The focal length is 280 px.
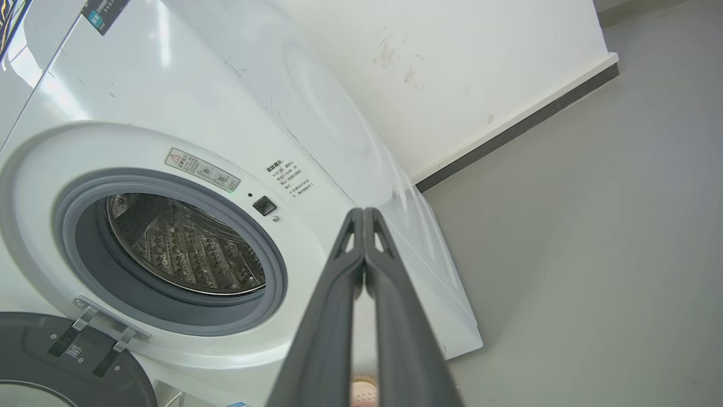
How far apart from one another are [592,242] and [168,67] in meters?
0.725

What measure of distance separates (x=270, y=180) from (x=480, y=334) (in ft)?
1.682

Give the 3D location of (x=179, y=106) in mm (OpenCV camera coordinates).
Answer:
(-177, -92, 268)

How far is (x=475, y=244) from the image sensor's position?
721mm

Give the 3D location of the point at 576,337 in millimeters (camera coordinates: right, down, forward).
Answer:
(359, 229, 448)

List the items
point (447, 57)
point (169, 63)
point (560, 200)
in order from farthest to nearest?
point (447, 57) > point (560, 200) > point (169, 63)

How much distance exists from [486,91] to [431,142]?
0.717ft

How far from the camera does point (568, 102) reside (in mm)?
836

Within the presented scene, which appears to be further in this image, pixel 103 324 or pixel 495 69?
pixel 495 69

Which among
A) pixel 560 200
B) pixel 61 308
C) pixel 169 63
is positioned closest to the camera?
pixel 169 63

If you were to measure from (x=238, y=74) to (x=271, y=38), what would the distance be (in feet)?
0.654

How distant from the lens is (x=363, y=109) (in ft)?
2.889

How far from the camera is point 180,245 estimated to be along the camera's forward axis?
709 millimetres

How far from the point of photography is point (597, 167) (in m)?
0.639

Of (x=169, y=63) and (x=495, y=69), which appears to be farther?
(x=495, y=69)

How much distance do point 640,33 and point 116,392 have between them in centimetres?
164.3

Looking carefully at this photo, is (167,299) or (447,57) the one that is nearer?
(167,299)

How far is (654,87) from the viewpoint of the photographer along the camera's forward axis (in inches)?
26.71

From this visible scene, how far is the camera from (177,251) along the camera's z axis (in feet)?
2.272

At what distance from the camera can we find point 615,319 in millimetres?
430

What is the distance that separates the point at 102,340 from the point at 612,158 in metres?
1.106

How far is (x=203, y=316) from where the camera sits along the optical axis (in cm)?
52.6

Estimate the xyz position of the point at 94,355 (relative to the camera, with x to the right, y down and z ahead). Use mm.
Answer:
(-450, 263, 442)
